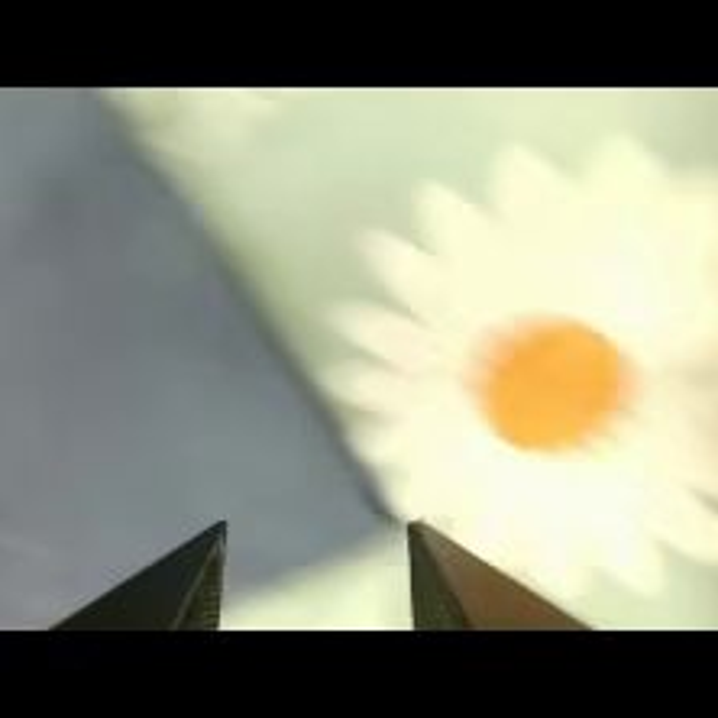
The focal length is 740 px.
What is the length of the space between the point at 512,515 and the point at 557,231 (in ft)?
0.281

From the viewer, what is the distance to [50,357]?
27.0cm

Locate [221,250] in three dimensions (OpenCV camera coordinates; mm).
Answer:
(-43, -34, 231)

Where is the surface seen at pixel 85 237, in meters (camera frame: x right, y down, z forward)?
(-0.093, -0.041, 0.249)

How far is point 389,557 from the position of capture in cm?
24.6

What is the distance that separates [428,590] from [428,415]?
0.064 m

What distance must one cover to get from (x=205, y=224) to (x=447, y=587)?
0.135 meters

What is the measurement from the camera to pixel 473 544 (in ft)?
0.766

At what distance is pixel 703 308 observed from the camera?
19.0 cm

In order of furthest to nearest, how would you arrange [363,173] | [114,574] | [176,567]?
[114,574] → [363,173] → [176,567]

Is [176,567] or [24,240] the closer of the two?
[176,567]

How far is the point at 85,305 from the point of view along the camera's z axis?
257 millimetres

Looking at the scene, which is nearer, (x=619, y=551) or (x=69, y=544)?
(x=619, y=551)

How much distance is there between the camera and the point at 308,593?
0.261 meters

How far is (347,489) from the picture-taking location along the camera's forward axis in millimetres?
242

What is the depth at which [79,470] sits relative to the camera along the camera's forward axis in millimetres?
282

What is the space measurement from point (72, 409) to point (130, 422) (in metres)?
0.027

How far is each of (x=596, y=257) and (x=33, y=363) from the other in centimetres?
20.1

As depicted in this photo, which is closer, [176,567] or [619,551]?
[176,567]

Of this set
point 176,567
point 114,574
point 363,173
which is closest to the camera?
point 176,567

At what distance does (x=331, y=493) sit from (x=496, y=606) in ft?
0.357

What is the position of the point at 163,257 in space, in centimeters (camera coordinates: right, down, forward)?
(-6.4, -3.3, 24.0)

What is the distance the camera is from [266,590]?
267 mm
